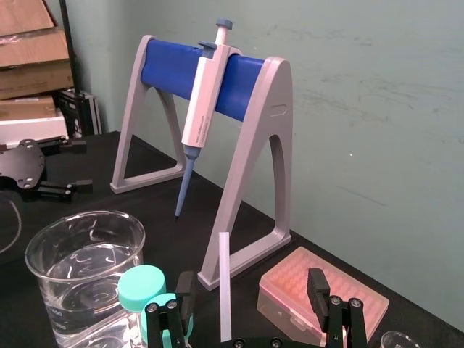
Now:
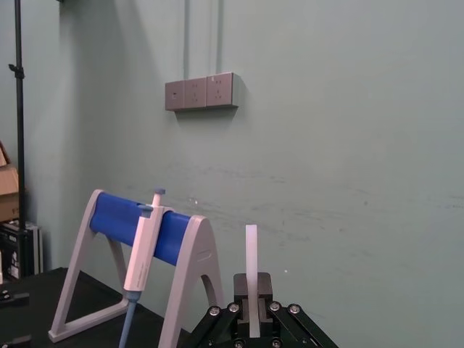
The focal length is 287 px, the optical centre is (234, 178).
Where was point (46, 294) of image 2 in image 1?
[105, 153]
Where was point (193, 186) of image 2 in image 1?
[253, 51]
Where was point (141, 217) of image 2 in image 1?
[201, 58]
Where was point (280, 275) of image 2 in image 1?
[343, 158]
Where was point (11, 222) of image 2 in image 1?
[68, 90]
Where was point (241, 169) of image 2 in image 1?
[316, 27]
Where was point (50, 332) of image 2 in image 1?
[111, 184]
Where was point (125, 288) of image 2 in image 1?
[184, 142]
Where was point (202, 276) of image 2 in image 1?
[271, 138]
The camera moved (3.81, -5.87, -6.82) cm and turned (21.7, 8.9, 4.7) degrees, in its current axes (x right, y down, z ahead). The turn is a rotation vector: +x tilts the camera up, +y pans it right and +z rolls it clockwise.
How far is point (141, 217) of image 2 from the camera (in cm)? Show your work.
In image 1: (201, 58)
Lens distortion: small
With the camera's turn undone = (201, 58) rotated by (-21.7, -8.9, -4.7) degrees = (154, 176)
Shift in y = 176 - 217 = -41 px
Pixels from centre = 176 - 178 = -2 px
Depth = (focal length * move down - pixels from centre * move ahead) / shift = (287 * (-5.87) - (-2) * (-6.82)) / (-41) = (-1684.69 - 13.64) / (-41) = -1698.33 / (-41) = 41.4 cm
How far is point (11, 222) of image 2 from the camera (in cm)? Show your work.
In image 1: (68, 90)
Lens distortion: small
With the camera's turn undone = (68, 90) rotated by (-21.7, -8.9, -4.7) degrees = (7, 215)
Shift in y = 215 - 222 = -7 px, too small to triangulate
Depth: about 157.8 cm
